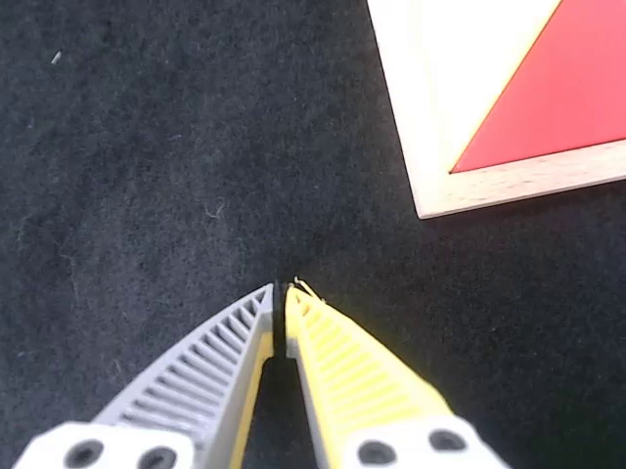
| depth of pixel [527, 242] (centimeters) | 13 |
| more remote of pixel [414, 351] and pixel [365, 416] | pixel [414, 351] |
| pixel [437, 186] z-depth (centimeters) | 13 |
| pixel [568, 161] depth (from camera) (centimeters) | 13 |
